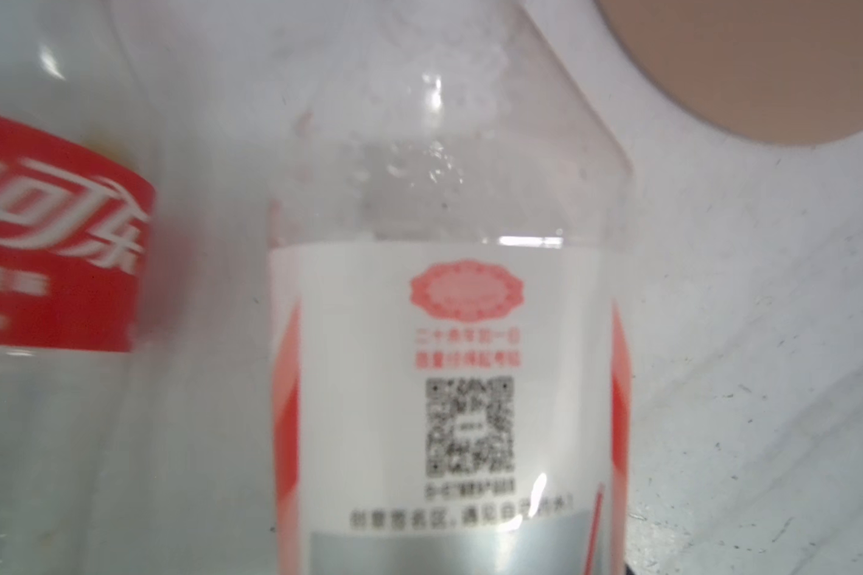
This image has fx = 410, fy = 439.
1. Tell me the along-axis distance from the gripper's tips to the bottle seen at 4,118. Report lengths in millimeters. Answer in JSON.
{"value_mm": 33}
2. Do the fingers need to come up or go down in the wrist cam's view to aim at the bottle seen at 4,118? Answer in JSON.
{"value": "up"}
